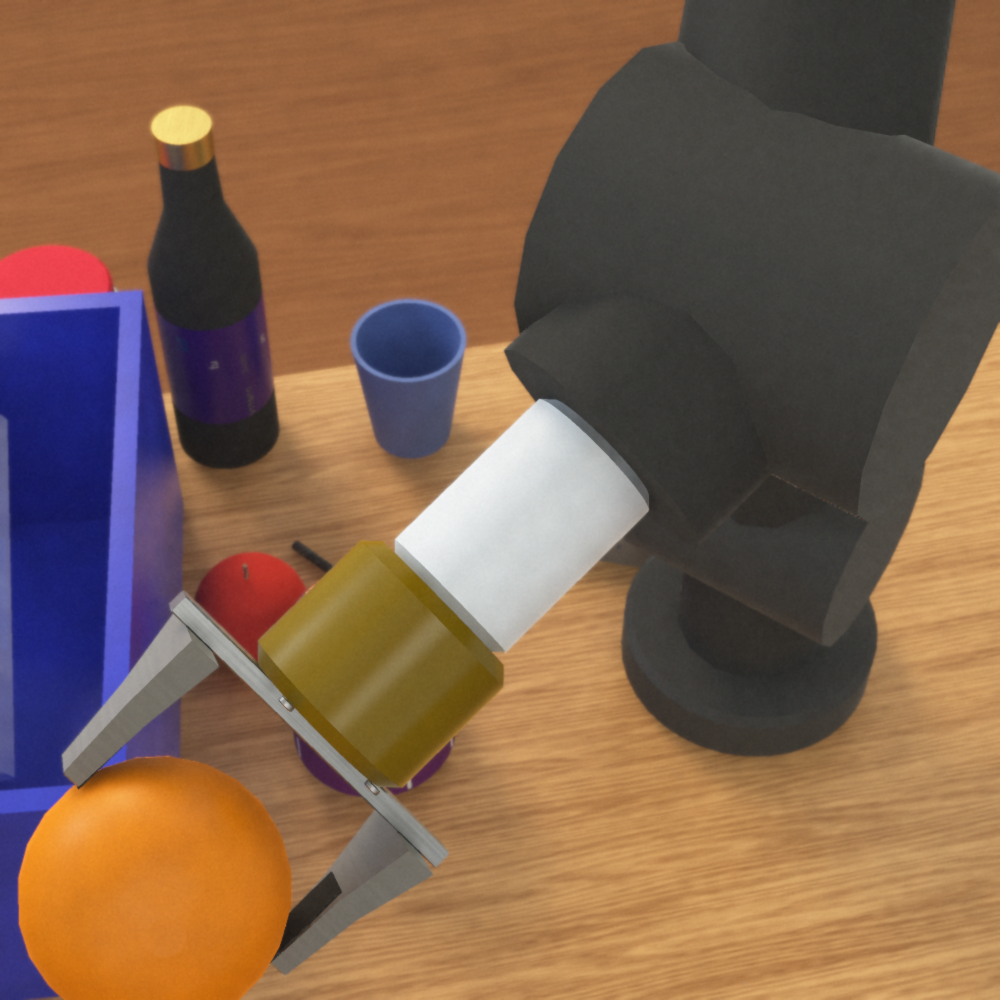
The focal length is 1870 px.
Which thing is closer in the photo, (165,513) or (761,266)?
(761,266)

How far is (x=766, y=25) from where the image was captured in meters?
0.517

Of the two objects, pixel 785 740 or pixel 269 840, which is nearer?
pixel 269 840

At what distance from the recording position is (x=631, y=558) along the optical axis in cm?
104.8

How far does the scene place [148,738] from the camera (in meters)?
0.850

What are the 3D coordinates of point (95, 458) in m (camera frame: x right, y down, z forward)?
(-0.223, -0.023, 1.028)

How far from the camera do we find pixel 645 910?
0.918 meters

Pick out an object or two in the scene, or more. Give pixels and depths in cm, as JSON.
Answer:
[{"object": "cup", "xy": [409, 352], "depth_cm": 110.3}, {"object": "bottle", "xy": [209, 303], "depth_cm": 99.4}]

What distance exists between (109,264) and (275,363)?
0.948ft

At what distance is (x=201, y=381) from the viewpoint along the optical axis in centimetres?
104.0

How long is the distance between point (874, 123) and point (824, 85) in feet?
0.057

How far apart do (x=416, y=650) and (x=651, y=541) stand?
0.421 metres

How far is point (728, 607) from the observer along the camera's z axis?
0.926 m

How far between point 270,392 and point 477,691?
59.3cm

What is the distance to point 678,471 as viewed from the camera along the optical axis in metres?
0.500

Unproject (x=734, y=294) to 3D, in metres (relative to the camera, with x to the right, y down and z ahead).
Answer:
(0.062, -0.054, 0.492)

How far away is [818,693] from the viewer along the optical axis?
0.958m

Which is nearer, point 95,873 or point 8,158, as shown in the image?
point 95,873
